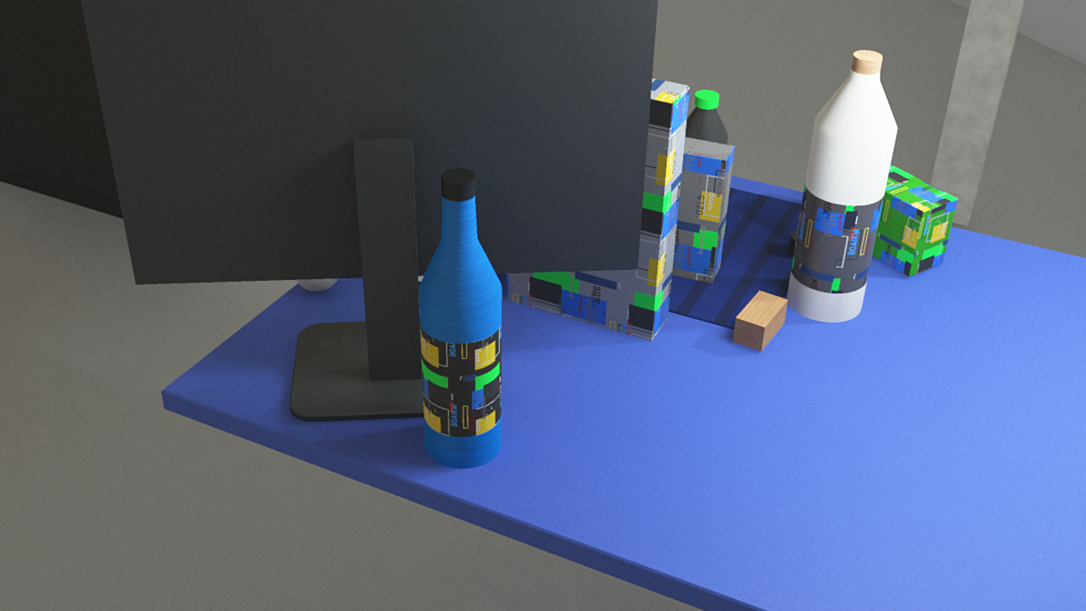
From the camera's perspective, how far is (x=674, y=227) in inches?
52.55

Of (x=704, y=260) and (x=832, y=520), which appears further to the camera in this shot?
(x=704, y=260)

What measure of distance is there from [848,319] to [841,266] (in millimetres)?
78

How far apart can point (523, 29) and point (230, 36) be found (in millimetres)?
264

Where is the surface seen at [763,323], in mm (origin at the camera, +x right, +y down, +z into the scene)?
(245, 20, 1345)

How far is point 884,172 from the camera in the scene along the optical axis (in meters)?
1.322

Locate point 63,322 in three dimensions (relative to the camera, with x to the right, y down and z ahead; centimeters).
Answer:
(-116.9, 4.2, 295.1)

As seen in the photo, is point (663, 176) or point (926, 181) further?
point (926, 181)

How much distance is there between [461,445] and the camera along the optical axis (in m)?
1.168

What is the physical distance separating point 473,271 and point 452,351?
81 millimetres

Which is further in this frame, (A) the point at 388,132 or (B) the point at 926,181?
(B) the point at 926,181

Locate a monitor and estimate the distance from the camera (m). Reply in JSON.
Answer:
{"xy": [366, 151], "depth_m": 1.136}

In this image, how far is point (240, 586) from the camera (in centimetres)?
224.7

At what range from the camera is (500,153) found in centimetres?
117.9

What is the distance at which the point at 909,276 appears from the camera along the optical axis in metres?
1.496

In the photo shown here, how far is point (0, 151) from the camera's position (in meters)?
3.475

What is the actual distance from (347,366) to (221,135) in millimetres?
293

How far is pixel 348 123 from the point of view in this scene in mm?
1148
